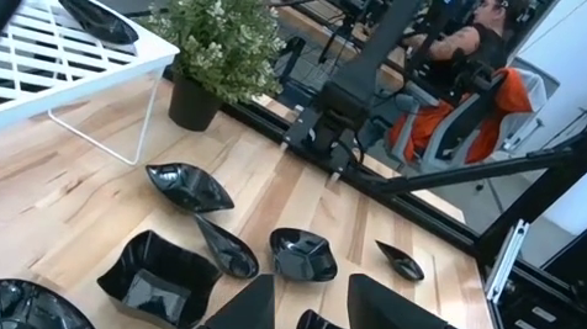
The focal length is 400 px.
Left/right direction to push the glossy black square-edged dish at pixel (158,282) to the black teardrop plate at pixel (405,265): right.
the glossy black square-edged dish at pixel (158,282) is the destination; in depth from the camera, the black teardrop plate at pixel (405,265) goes closer
